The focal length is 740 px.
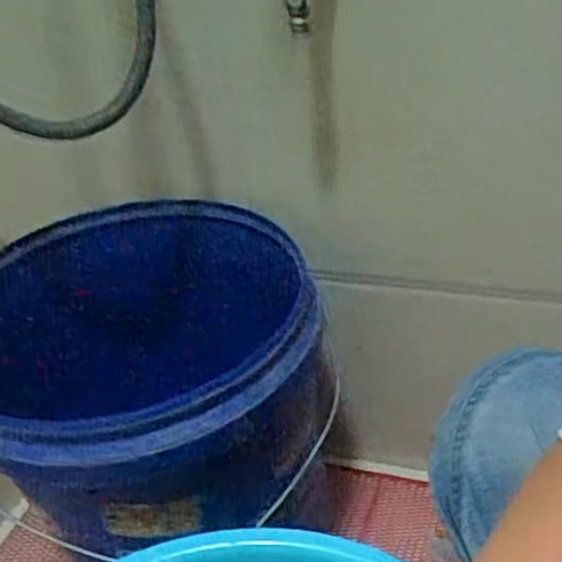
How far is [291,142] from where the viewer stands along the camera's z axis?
76.7 cm

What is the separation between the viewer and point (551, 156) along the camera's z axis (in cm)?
63.4

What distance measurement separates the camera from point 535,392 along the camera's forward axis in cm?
39.4

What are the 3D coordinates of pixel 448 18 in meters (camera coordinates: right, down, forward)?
(0.134, -0.201, 0.611)

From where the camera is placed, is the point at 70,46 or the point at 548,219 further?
the point at 70,46

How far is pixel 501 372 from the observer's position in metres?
0.411

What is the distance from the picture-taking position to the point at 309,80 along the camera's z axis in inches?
27.45

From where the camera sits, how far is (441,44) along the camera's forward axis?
63.0 centimetres

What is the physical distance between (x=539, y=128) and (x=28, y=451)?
0.469 meters

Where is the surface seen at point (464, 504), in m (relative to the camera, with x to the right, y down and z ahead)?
(0.106, 0.129, 0.406)

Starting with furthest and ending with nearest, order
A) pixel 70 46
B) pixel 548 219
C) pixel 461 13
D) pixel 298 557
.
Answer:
pixel 70 46 → pixel 548 219 → pixel 461 13 → pixel 298 557

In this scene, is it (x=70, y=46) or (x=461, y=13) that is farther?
(x=70, y=46)

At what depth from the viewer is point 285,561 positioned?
47.8 cm

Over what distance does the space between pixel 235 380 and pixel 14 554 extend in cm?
50.5

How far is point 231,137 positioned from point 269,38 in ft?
0.463

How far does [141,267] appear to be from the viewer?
750 mm

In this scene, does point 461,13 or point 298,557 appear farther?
point 461,13

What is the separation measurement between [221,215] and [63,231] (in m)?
0.144

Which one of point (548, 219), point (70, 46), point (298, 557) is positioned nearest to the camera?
point (298, 557)

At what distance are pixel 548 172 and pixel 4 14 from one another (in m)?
0.497

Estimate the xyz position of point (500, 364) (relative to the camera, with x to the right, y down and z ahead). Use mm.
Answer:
(128, 48, 416)

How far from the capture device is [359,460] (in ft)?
3.048

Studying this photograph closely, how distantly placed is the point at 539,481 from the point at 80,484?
35.9 cm
